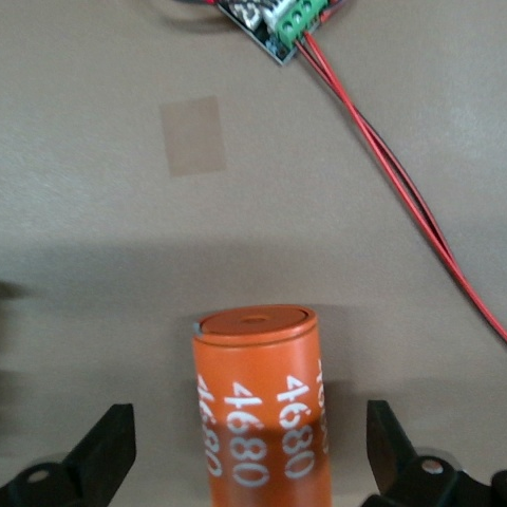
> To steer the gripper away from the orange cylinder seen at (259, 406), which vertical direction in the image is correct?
down
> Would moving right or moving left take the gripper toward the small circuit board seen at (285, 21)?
right
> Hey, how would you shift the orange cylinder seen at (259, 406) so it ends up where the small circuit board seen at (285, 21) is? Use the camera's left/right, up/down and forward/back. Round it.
0.01 meters to the right, 0.13 meters up and 0.02 meters forward
